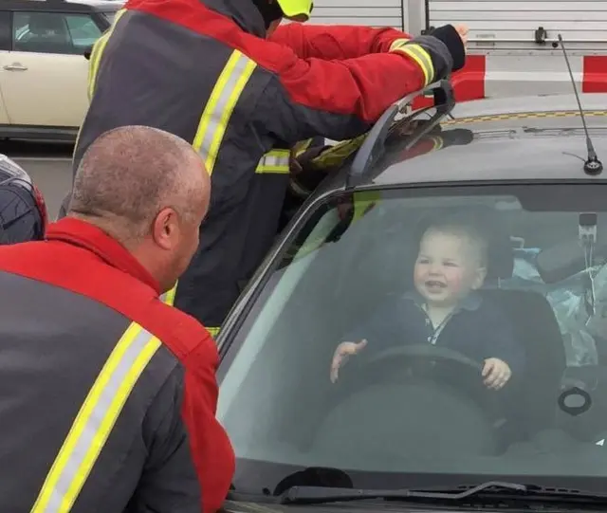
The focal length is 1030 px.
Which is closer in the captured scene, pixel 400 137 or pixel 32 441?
pixel 32 441

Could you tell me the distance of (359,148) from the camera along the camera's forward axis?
8.82 ft

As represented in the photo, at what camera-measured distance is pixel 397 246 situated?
2545 mm

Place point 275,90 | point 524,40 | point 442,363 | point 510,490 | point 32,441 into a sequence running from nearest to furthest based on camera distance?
point 32,441 → point 510,490 → point 442,363 → point 275,90 → point 524,40

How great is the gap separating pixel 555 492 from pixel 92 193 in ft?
3.25

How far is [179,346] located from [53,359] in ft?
0.63

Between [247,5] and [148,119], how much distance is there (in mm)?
418

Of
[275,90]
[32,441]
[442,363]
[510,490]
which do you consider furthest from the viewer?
[275,90]

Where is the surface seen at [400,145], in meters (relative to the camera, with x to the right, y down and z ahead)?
(0.27, -0.31, 2.83)

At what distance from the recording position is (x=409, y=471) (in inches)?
77.9

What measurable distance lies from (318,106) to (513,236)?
0.69m

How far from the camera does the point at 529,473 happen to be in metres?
1.96

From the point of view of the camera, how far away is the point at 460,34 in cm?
344

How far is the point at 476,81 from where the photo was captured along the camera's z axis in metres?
5.75

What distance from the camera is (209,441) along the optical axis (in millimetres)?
1646

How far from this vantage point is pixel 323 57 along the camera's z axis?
11.8ft

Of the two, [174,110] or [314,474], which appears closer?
[314,474]

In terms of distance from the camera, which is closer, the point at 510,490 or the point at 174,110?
the point at 510,490

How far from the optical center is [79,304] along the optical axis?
153 cm

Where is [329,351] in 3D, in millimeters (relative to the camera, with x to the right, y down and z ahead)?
(60, 218, 2363)

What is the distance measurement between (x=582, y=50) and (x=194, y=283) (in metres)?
3.68

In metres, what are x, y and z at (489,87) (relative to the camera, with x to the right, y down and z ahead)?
(1.05, -0.95, 5.77)

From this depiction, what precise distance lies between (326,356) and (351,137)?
868 millimetres
